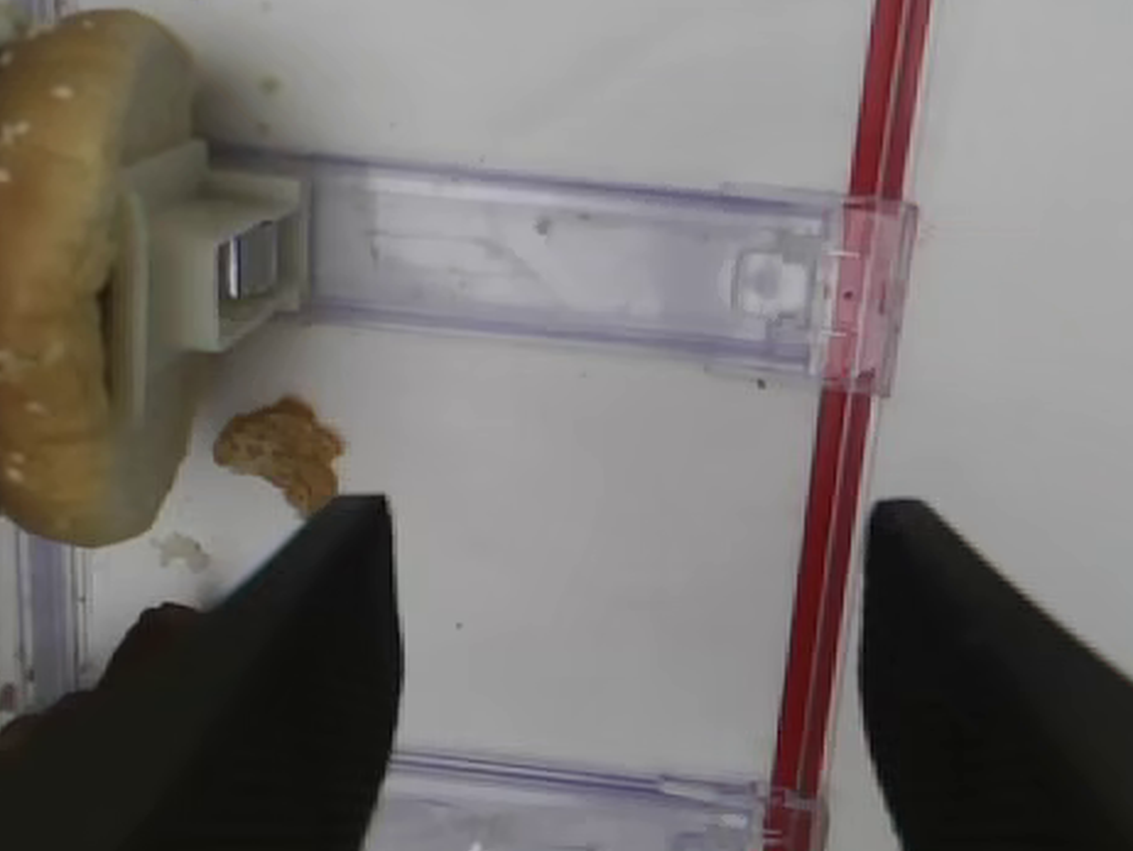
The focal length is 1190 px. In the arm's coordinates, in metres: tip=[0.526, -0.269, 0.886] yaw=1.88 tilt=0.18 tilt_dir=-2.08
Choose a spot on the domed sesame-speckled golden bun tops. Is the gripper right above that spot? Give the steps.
Domed sesame-speckled golden bun tops: at (50, 275)
Spot straight below the gripper: (702, 283)
Error right in the picture ≈ -0.083 m
Error up in the picture ≈ 0.019 m
Picture right, in the arm's axes = (cos(yaw), sin(yaw)) = (cos(1.88), sin(1.88)) = (-0.304, 0.953)
Picture up, in the arm's axes = (-sin(yaw), cos(yaw)) = (-0.953, -0.304)
Move = error right * picture right + error up * picture up = -0.083 * (-0.304, 0.953) + 0.019 * (-0.953, -0.304) = (0.007, -0.085) m
Goal = tip + move = (0.526, -0.269) + (0.007, -0.085) = (0.533, -0.354) m
Length of the move = sqrt(0.007^2 + (-0.085)^2) = 0.085 m
Lined up (within 0.02 m)? 0.085 >= 0.02, so no
